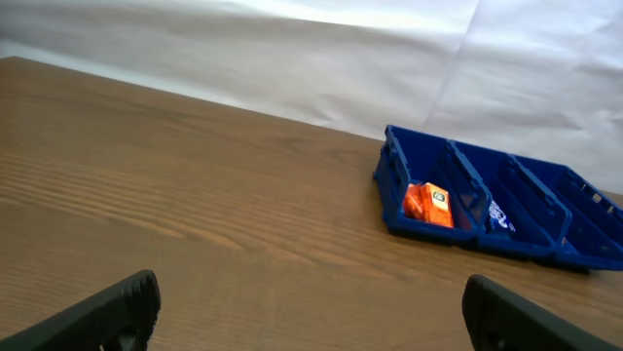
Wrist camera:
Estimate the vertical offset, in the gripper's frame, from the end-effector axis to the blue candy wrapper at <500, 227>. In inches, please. It's 6.5 inches down in the gripper's frame.
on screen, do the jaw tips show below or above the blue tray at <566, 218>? The jaw tips appear below the blue tray at <566, 218> in the image.
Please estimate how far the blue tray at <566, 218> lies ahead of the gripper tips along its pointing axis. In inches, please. The blue tray at <566, 218> is 9.7 inches ahead.
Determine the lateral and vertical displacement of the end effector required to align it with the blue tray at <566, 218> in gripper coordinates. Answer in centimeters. It's 28.4 centimeters right and 12.9 centimeters down.
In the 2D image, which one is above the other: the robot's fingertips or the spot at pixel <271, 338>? In the 2D image, the robot's fingertips are above the spot at pixel <271, 338>.
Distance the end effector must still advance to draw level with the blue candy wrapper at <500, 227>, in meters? It's 0.277 meters.
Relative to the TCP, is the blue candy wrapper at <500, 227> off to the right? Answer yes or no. Yes
